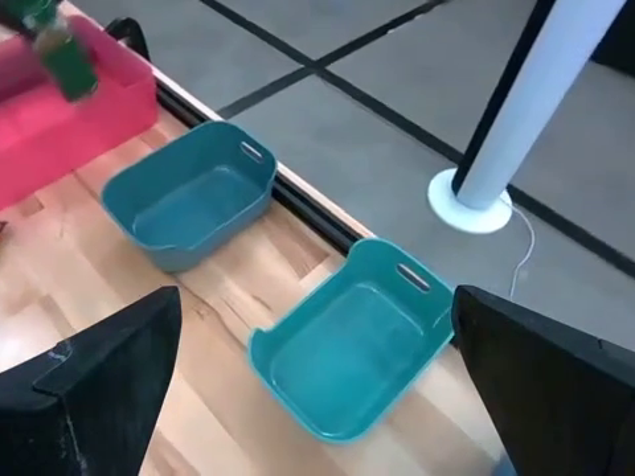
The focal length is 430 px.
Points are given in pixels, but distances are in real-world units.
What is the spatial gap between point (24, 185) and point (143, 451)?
0.453 m

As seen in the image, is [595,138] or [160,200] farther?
[595,138]

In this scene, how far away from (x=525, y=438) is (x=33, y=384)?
0.281 feet

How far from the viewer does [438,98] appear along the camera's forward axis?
1.970 metres

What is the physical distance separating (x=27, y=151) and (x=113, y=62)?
0.188m

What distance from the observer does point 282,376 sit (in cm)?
35.2

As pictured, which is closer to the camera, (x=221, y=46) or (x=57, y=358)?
(x=57, y=358)

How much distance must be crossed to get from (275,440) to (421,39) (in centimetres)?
233.8

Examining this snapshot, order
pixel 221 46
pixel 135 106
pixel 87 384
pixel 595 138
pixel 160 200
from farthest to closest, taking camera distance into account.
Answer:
pixel 221 46 → pixel 595 138 → pixel 135 106 → pixel 160 200 → pixel 87 384

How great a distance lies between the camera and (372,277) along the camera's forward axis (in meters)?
0.392

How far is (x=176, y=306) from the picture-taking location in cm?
10.1

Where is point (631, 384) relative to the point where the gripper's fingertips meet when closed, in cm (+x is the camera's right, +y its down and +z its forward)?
(4.2, 0.3, -4.5)

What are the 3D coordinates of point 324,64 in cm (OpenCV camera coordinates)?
(3.3, -83.6, 207.1)

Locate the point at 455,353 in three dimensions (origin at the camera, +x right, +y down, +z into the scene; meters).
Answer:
(0.118, 0.099, 0.379)

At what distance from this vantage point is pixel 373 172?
1.671 meters

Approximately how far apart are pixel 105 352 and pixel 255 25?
96.81 inches

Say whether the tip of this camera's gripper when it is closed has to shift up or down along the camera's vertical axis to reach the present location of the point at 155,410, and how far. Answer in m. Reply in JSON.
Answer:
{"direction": "down", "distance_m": 0.018}

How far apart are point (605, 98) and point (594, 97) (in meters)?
0.045

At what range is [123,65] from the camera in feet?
1.683

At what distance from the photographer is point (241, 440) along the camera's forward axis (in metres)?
0.325

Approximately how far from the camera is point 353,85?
6.513ft

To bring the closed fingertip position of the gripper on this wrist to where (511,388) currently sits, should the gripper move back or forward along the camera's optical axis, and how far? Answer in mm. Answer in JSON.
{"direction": "back", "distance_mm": 22}

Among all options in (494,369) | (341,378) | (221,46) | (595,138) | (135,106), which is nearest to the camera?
(494,369)

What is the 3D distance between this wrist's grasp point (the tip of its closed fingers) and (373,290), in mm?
294

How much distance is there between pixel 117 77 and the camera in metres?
0.542

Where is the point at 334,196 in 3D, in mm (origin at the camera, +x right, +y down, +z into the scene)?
(58, -153, 1591)

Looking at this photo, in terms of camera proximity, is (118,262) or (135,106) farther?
(135,106)
